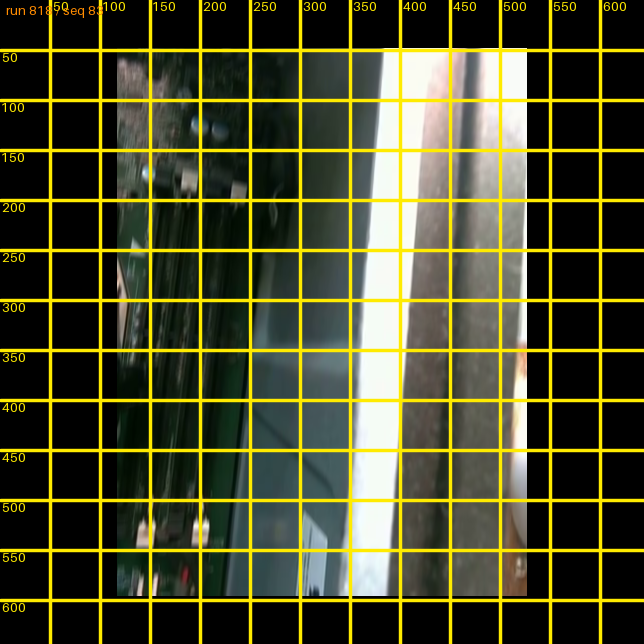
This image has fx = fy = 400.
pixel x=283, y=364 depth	5.0 inches
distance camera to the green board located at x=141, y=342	6.6 inches
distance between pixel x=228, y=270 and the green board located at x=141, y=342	1.9 inches
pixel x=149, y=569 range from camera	6.4 inches
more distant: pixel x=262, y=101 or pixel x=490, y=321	pixel x=262, y=101
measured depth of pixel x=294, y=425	4.1 inches
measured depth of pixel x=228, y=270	7.1 inches
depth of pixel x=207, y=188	6.5 inches
